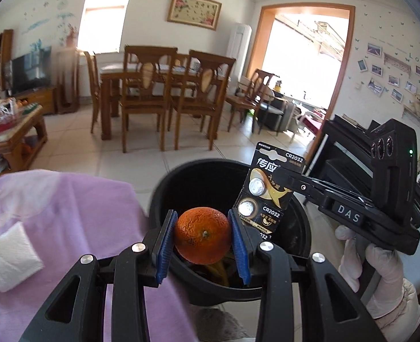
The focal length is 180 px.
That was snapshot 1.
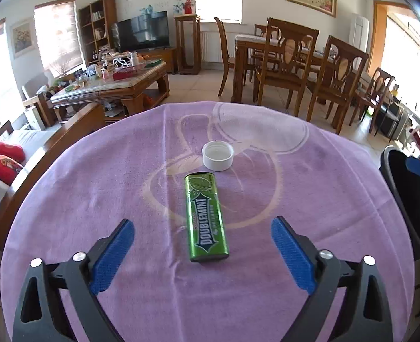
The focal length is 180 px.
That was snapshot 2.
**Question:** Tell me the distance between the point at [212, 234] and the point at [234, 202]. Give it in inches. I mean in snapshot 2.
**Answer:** About 2.1 inches.

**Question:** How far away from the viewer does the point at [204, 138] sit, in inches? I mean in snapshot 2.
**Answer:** Roughly 9.5 inches.

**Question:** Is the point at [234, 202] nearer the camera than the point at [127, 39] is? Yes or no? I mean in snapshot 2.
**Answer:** yes

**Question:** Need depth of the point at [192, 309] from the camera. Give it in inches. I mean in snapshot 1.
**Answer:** It's about 5.6 inches away.

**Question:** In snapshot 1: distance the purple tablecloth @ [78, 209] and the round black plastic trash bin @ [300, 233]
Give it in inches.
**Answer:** About 14.0 inches.

